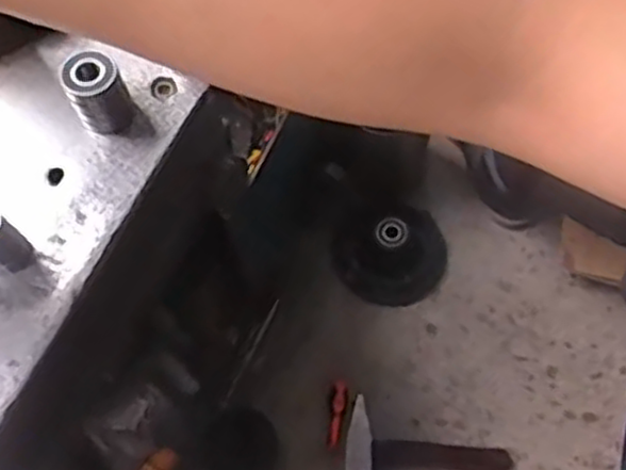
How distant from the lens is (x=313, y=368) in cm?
94.4

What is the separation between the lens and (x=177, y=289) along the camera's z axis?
0.919m

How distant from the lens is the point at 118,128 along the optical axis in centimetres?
57.9

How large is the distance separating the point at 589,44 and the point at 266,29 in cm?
11.3

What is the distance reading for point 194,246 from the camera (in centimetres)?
93.2

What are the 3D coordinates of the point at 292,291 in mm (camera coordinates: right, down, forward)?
(-26, 71, 969)

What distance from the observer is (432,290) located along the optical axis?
3.271 feet

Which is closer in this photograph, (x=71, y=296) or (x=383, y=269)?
(x=71, y=296)

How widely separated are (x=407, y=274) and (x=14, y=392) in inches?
22.90

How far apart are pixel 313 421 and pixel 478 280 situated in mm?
287

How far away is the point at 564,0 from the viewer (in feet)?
0.801

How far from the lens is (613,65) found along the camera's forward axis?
24.0 centimetres

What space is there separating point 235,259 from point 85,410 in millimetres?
243

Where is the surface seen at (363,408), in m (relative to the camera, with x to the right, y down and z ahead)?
(0.062, 0.211, 0.921)

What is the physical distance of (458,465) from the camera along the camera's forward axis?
0.892 meters

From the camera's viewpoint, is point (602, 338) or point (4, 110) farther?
point (602, 338)

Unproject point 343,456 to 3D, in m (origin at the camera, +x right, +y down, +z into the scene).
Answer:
(0.036, 0.260, 0.890)

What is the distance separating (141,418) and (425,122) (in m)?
0.654

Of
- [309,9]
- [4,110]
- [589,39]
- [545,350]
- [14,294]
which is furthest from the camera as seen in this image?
[545,350]

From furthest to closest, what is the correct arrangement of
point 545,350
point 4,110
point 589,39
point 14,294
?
point 545,350 → point 4,110 → point 14,294 → point 589,39

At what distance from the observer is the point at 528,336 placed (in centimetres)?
96.7

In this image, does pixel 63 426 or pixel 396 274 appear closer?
pixel 63 426

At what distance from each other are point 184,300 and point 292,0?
687 mm
